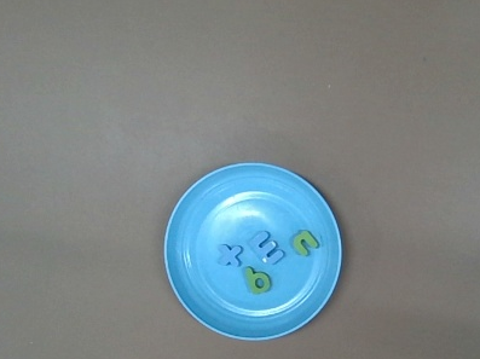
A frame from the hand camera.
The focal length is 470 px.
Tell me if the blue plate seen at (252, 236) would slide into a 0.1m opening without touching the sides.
no
